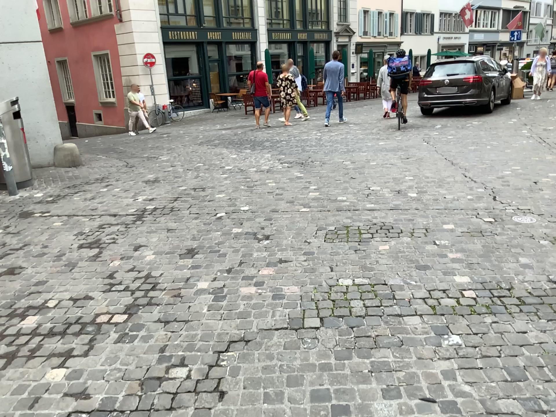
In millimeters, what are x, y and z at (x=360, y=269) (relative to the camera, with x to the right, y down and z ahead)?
(627, 436, 3316)

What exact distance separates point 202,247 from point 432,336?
2107mm

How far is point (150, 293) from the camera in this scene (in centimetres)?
321

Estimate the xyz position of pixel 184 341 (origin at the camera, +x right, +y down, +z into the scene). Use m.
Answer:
(-0.50, 0.75, 2.62)

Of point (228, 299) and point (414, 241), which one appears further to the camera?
point (414, 241)

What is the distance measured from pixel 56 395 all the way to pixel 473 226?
3.37 metres

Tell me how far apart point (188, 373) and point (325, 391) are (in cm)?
70

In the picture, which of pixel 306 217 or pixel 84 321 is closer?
pixel 84 321

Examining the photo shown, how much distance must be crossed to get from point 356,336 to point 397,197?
2.70m

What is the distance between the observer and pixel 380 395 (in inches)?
81.1

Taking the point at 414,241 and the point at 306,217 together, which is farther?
the point at 306,217

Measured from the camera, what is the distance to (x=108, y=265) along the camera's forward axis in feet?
12.2

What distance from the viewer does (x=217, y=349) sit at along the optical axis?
8.23ft

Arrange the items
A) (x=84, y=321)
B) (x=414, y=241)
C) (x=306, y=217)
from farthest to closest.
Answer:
(x=306, y=217)
(x=414, y=241)
(x=84, y=321)

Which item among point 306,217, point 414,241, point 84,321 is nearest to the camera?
point 84,321

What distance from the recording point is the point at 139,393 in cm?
222

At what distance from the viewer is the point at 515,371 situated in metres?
2.15

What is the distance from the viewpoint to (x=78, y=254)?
13.1 feet

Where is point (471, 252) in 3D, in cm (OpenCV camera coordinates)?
(148, 32, 345)

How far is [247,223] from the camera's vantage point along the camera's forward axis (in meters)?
4.44

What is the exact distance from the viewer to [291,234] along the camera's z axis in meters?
4.08

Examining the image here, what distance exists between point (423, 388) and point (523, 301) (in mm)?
1044

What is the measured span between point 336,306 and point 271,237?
133cm
